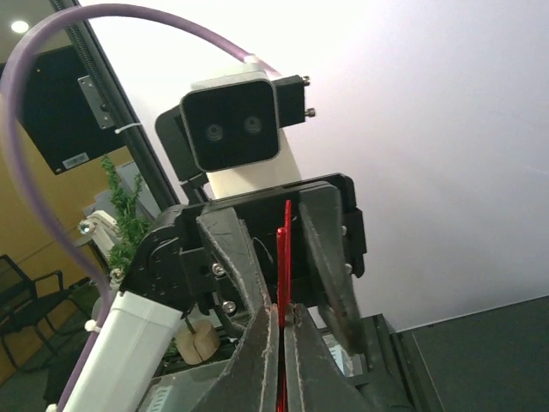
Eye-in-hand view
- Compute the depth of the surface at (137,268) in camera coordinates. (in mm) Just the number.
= 245
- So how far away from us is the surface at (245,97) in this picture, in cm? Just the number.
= 14.5
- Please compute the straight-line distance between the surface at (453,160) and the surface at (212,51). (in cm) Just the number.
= 43.4
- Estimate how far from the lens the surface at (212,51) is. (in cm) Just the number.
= 53.8
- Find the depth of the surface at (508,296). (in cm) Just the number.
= 61.9
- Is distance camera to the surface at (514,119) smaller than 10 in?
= No.
